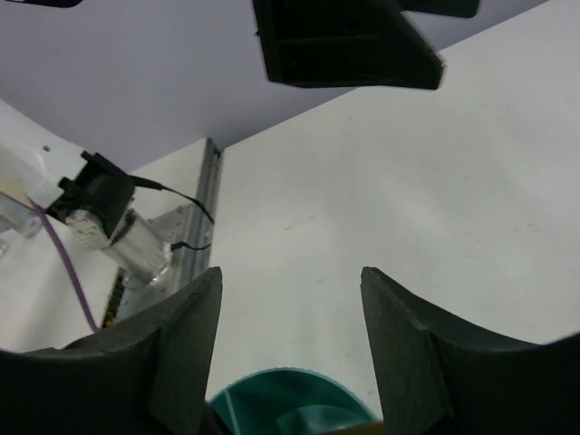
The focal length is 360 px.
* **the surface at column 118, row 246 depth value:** 0.43 metres
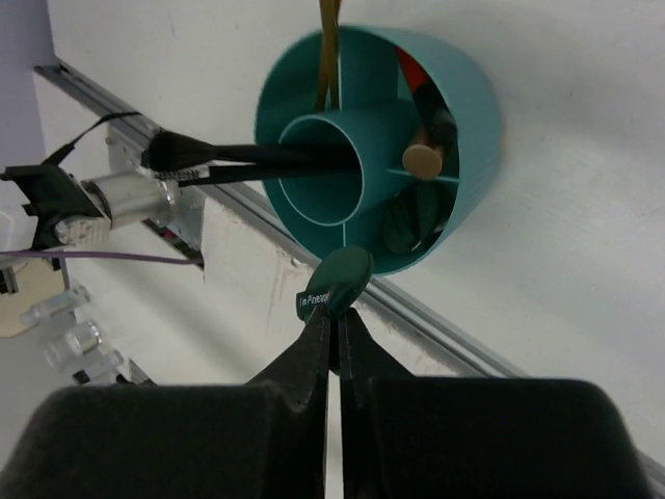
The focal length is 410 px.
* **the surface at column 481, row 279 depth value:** 0.32 metres
